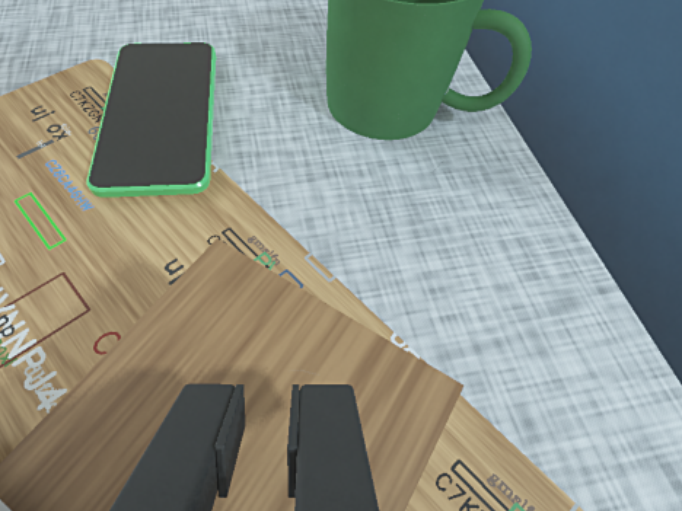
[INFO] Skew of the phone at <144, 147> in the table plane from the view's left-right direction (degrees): 83
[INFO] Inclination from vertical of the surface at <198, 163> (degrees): 88
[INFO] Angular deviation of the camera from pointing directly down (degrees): 34
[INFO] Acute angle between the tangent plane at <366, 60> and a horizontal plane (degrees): 89
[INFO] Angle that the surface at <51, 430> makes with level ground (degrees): 0
